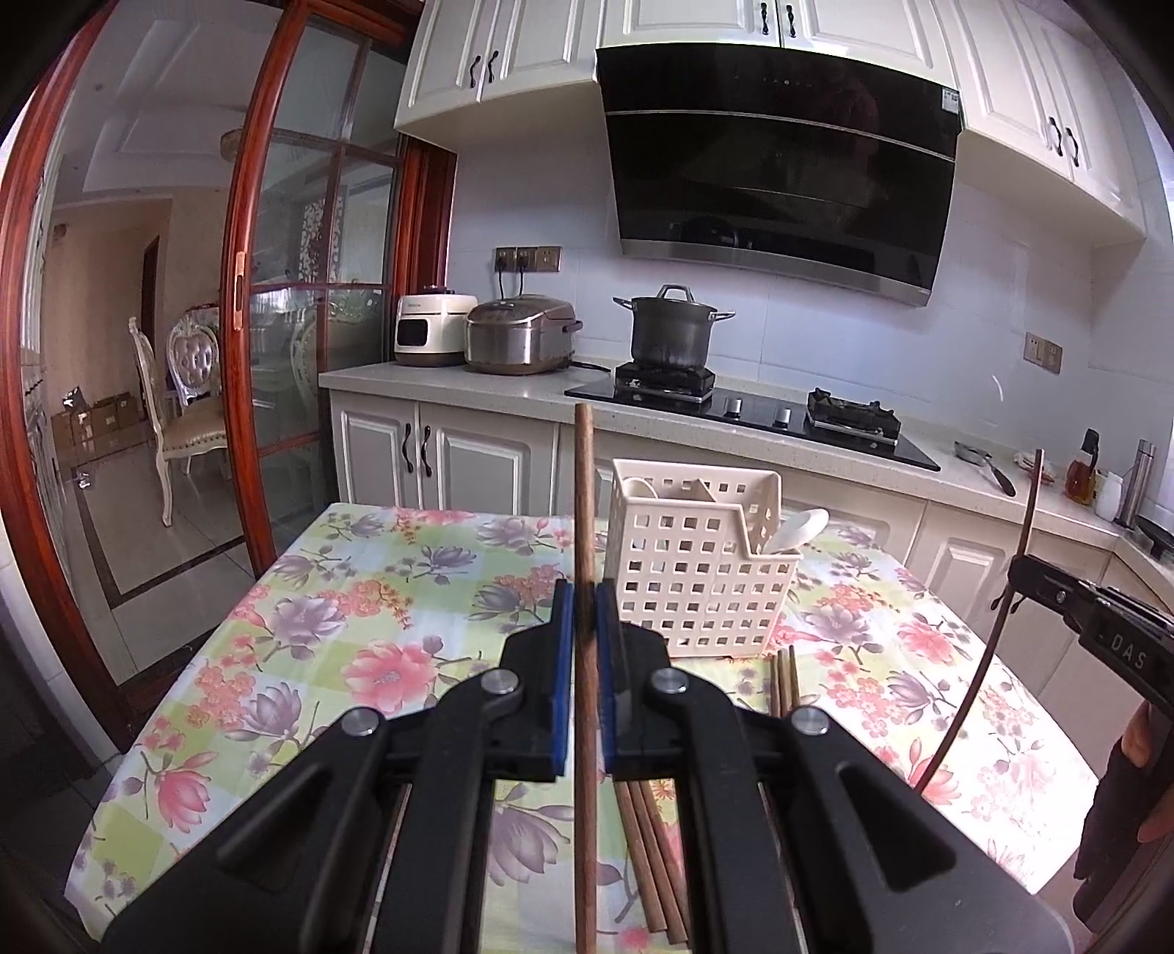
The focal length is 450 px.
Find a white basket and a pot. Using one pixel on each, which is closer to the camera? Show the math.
White basket: at (690, 577), depth ≈ 32.2 cm
Pot: at (670, 329), depth ≈ 97.2 cm
Compare the depths: 32.2 < 97.2
Closer to the camera: white basket
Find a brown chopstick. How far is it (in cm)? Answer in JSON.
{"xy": [625, 803], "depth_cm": 22.1}
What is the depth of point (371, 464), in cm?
117.6
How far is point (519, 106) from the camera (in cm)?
97.0
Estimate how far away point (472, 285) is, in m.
1.525
